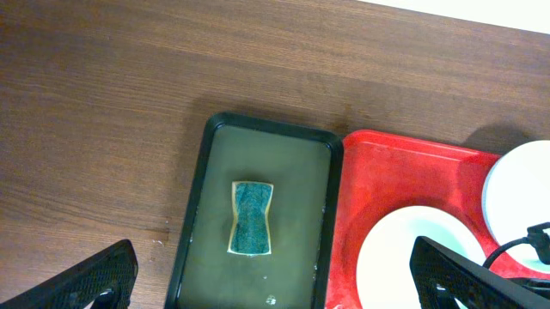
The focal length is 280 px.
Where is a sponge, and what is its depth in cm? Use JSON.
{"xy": [253, 193], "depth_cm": 36.3}
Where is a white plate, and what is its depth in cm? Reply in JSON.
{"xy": [387, 288], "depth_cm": 37.8}
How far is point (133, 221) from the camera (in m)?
0.37
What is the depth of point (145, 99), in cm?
40.9
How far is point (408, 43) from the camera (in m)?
0.47
